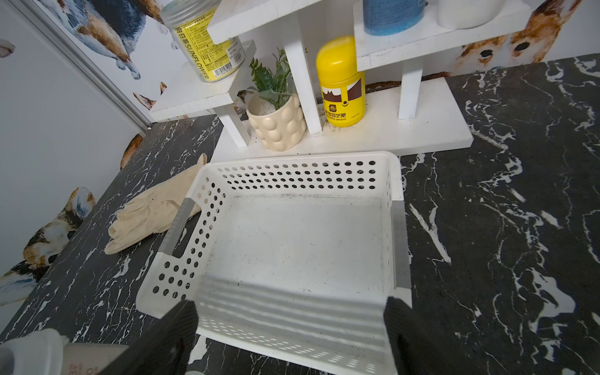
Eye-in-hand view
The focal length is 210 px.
Nudging the yellow bottle at (340, 78) sideways with fingers on its left side in the camera's view: toward the gripper or away from the gripper?
away from the gripper

Is it false that the jar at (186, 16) sits left of the photo's centre?
no

If you flipped this picture across its horizontal axis, on which side of the yellow bottle at (340, 78) would the jar be: left or right?
left

